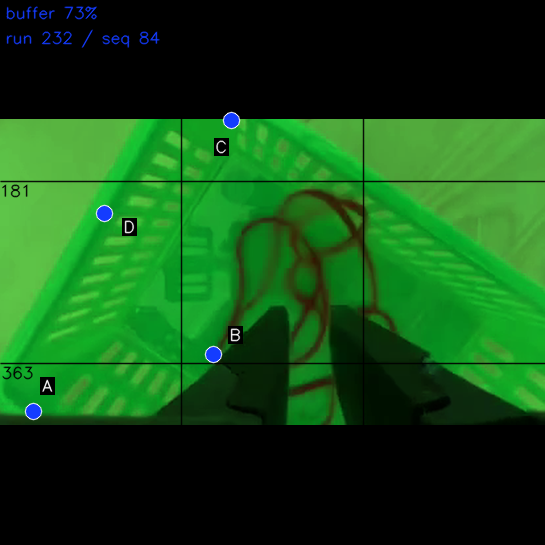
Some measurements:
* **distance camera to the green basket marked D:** 109mm
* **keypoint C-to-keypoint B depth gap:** 54mm
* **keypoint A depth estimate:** 123mm
